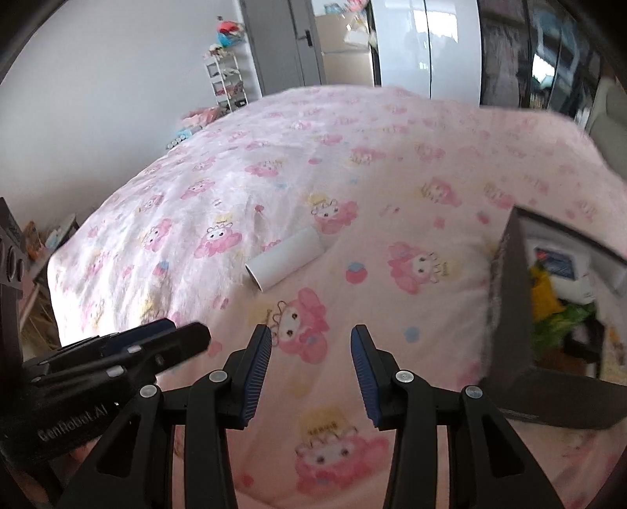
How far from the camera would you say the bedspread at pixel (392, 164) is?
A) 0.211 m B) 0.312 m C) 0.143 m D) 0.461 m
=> D) 0.461 m
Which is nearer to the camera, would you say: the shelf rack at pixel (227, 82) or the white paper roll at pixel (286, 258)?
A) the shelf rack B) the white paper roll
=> B) the white paper roll
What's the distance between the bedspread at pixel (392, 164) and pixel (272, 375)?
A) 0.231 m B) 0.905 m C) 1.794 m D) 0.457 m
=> D) 0.457 m
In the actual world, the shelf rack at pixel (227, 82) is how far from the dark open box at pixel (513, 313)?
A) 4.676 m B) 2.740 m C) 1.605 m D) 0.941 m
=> B) 2.740 m
